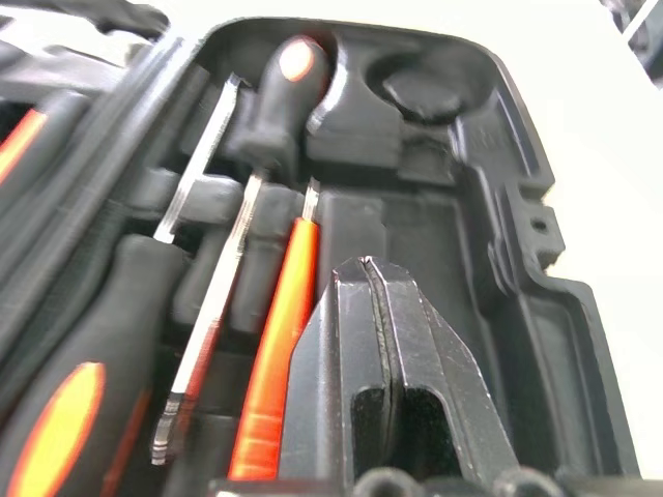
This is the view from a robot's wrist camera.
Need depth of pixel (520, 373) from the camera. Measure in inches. The camera is 4 in from pixel (520, 373).
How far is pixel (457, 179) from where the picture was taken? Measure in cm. 15 cm from the camera.
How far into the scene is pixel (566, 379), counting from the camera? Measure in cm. Approximately 10 cm.
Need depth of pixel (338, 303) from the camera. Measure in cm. Its depth is about 7 cm.
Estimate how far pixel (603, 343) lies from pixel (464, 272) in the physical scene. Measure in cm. Roughly 5 cm in a straight line.
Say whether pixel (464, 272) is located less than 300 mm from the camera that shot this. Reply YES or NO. YES.
